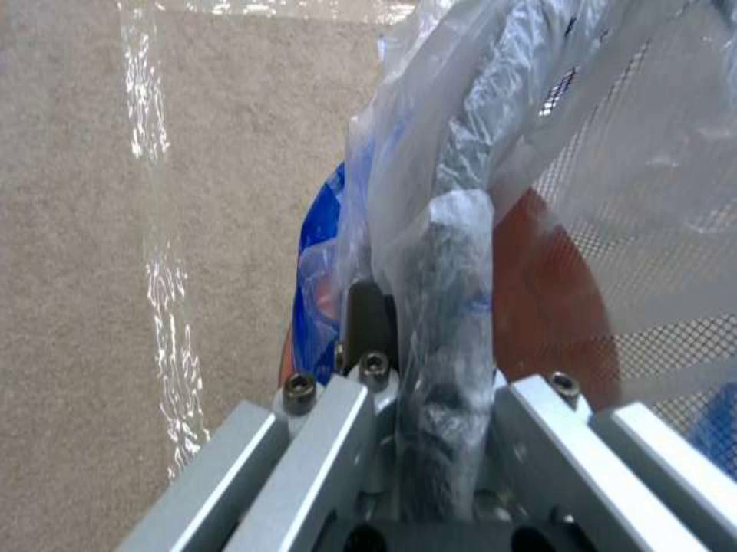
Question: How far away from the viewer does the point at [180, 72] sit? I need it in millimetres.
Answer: Depth: 490 mm.

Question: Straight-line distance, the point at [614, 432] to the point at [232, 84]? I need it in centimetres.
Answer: Just about 54.1 cm.

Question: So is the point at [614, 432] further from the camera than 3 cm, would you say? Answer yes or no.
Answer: Yes.

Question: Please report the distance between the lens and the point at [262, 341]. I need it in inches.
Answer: Maybe 17.2 in.

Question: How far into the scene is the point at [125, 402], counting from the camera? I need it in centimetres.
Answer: Roughly 37.3 cm.

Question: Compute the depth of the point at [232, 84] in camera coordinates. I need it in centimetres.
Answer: About 51.1 cm from the camera.

